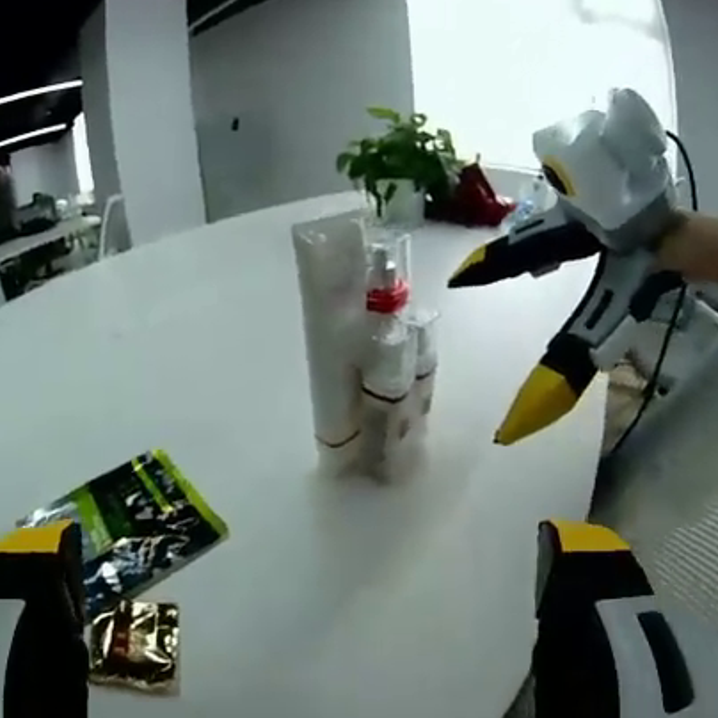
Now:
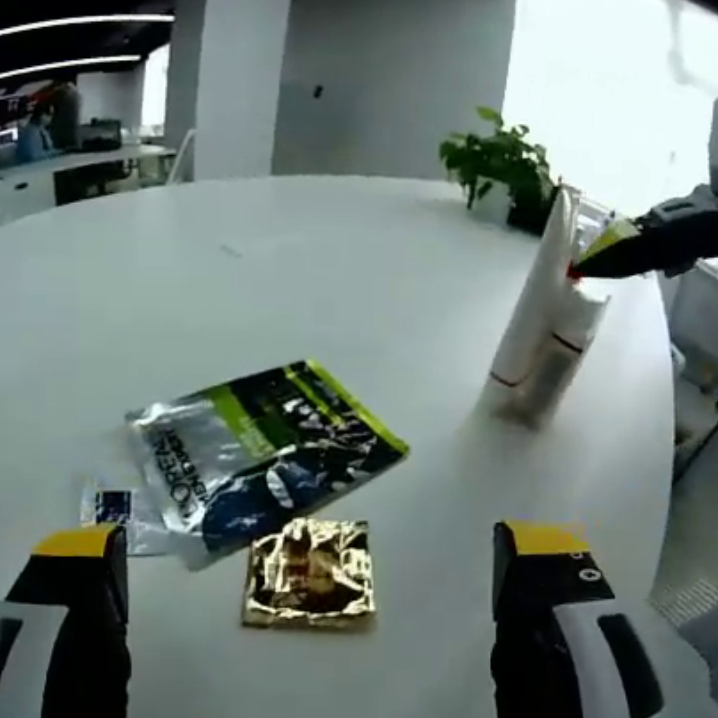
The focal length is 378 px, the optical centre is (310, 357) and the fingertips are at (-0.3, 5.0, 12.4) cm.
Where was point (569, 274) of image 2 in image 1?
[372, 310]
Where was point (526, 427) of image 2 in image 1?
[375, 483]
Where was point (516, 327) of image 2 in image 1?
[319, 384]
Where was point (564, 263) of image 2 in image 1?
[356, 301]
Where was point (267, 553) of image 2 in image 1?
[103, 627]
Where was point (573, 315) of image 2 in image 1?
[375, 362]
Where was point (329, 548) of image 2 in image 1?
[147, 625]
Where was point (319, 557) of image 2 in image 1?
[138, 632]
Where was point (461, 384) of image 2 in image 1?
[303, 447]
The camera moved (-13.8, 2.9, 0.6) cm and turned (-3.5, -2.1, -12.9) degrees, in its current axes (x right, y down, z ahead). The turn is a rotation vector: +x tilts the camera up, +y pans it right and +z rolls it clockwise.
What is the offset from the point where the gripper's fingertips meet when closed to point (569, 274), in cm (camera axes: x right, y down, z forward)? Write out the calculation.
Same point in image 1: (372, 310)
Lens distortion: too large to triangulate
Estimated depth ≈ 23.2 cm
Right of the camera ≈ 19.7 cm
Down from the camera ≈ -6.3 cm
Offset = (right, down, depth) - fingertips = (19.7, -6.3, 23.2) - (-0.3, 5.0, 12.4) = (20.0, -11.3, 10.8) cm
Is that point where the fingertips would close? no
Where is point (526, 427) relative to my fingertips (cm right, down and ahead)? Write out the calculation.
Same point in image 1: (375, 483)
Lens distortion: too large to triangulate
Estimated depth ≈ 27.2 cm
Right of the camera ≈ 18.0 cm
Down from the camera ≈ 5.8 cm
Offset = (right, down, depth) - fingertips = (18.0, 5.8, 27.2) - (-0.3, 5.0, 12.4) = (18.3, 0.8, 14.8) cm
Is that point where the fingertips would close? no
